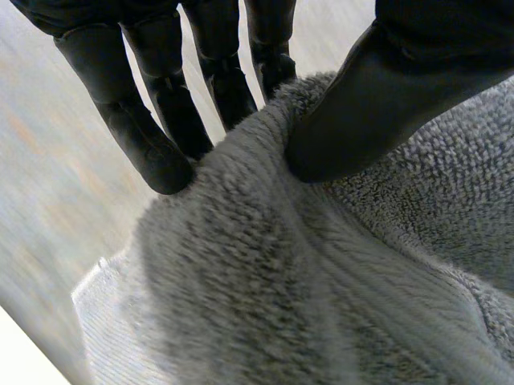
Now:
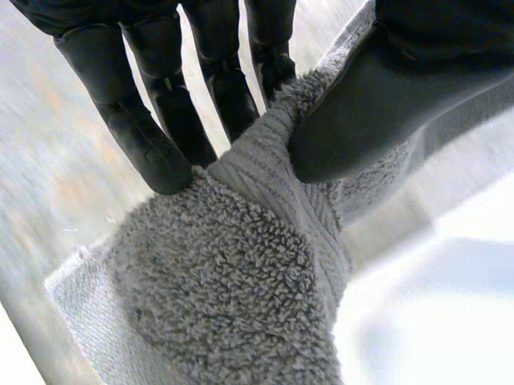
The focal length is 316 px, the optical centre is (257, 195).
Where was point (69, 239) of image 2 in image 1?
[69, 260]
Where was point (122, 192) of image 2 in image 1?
[110, 212]
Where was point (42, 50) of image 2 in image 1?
[9, 89]
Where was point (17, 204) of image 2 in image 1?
[14, 237]
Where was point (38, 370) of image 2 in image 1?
[63, 376]
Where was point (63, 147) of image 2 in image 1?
[47, 178]
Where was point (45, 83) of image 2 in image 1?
[18, 120]
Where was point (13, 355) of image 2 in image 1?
[39, 368]
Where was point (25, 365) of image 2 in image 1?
[51, 374]
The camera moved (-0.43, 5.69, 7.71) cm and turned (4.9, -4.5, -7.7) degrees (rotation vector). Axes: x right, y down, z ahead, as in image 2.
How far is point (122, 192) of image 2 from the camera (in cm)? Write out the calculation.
Match in image 1: (110, 212)
Lens distortion: small
Without the rotation = (110, 212) rotated by (-4.9, 4.5, 7.7) degrees = (136, 220)
Shift in y = 220 − 192 = 28 px
Pixels from centre = 220 − 195 = 25 px
Depth = (focal length × move down − pixels from centre × move ahead) / shift = (316 × 5.69 − 25 × 7.71) / 28 = (1798.04 − 192.75) / 28 = 1605.29 / 28 = 57.3 cm
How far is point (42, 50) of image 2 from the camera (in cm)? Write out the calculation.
Match in image 1: (9, 89)
Lens distortion: small
Without the rotation = (9, 89) rotated by (-4.9, 4.5, 7.7) degrees = (66, 95)
Shift in y = 95 − 50 = 45 px
Pixels from centre = 95 − 195 = -100 px
Depth = (focal length × move down − pixels from centre × move ahead) / shift = (316 × 5.69 − (-100) × 7.71) / 45 = (1798.04 − (-771)) / 45 = 2569.04 / 45 = 57.1 cm
